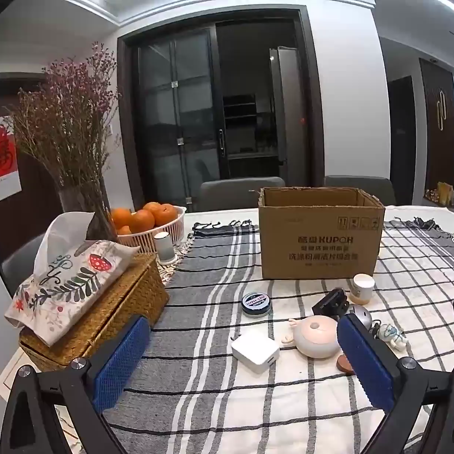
Prompt: Would it be false to say the white-lidded jar is to the right of the white charger from the camera's view?
Response: no

Prompt: To avoid crossing, the arm entering from the image's right edge should take which object, the white charger or the white-lidded jar?
Response: the white-lidded jar

